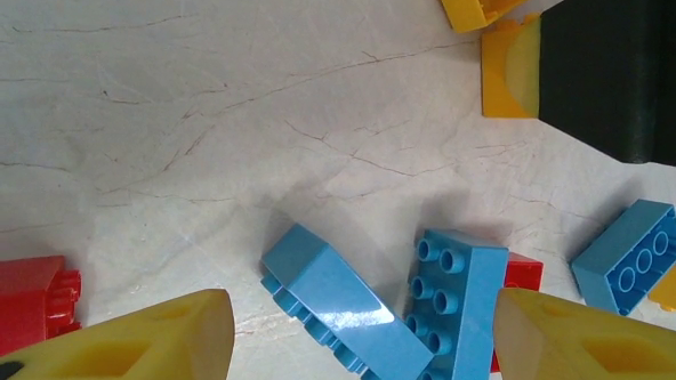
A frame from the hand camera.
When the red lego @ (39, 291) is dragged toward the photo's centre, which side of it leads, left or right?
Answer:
Right.
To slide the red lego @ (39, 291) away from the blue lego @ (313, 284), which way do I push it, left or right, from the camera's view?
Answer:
Left.
